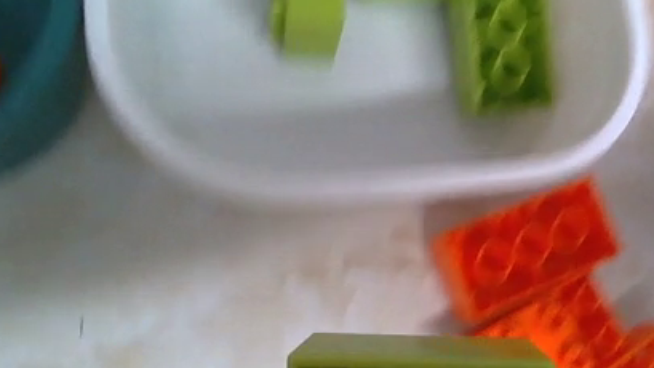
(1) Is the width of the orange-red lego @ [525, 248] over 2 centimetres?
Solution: Yes
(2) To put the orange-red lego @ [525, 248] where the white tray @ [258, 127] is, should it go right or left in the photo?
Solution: left
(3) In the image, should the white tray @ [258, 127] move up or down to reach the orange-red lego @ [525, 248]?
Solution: down
